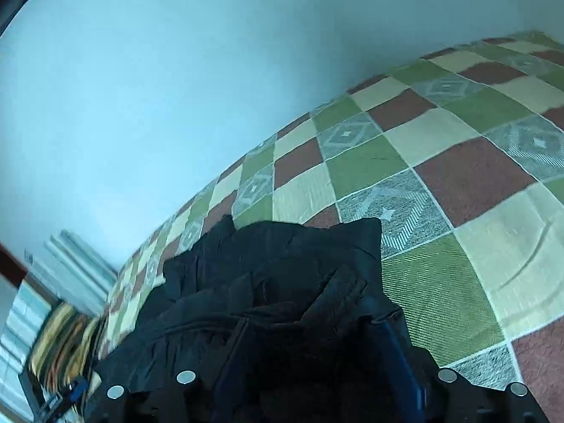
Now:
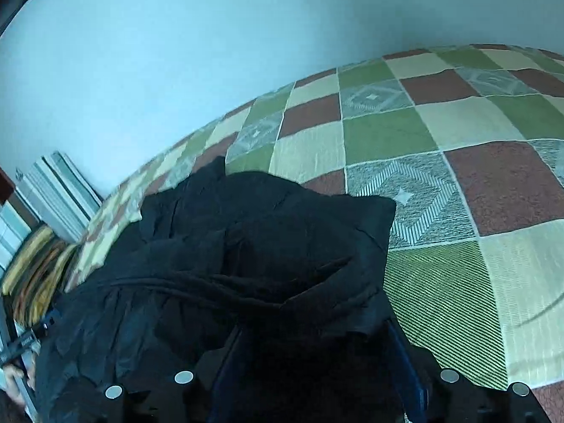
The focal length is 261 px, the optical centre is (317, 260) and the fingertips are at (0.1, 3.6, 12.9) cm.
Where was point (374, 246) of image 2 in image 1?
[371, 258]
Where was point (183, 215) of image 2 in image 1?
[206, 271]
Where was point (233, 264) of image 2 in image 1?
[261, 299]
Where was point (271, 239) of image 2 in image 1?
[289, 271]
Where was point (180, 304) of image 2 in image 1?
[223, 339]
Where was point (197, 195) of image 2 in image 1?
[215, 252]
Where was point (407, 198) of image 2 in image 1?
[390, 214]
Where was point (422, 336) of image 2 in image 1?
[422, 317]
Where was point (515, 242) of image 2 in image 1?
[485, 223]
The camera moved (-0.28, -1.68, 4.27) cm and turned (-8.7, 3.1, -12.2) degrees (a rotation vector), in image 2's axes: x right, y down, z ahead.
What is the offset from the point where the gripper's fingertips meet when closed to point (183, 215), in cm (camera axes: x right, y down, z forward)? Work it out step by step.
In image 1: (206, 271)
Lens distortion: too large to triangulate
Estimated depth ≈ 30.1 cm
Right of the camera ≈ -17.3 cm
Down from the camera ≈ -5.8 cm
Offset = (right, down, depth) - fingertips = (-17.3, -5.8, 30.1) - (0.1, 3.6, 12.9) = (-17.4, -9.4, 17.2) cm
Would closing now pinch that exact spot? no
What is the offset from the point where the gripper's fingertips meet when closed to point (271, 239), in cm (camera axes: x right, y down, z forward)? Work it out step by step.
In image 1: (289, 271)
Lens distortion: small
Without the rotation = (289, 271) rotated by (8.7, -3.1, 12.2) degrees = (277, 224)
Parallax in y = 224 - 239 = -15 px
Pixels from centre = 224 - 260 = -36 px
Depth = (focal length · move down - pixels from centre · move ahead) / parallax = (261 · (-1.68) - (-36) · 4.27) / (-15) = (-438.48 - (-153.72)) / (-15) = -284.76 / (-15) = 19.0 cm
Right of the camera = (x - centre x) · depth / focal length = (271 - 317) · 19.0 / 261 = -3.3 cm
Down from the camera = (y - centre y) · depth / focal length = (239 - 260) · 19.0 / 261 = -1.5 cm
Offset = (right, down, depth) - fingertips = (-3.3, -1.5, 19.0) - (0.1, 3.6, 12.9) = (-3.4, -5.1, 6.1) cm
Would closing now pinch that exact spot? no
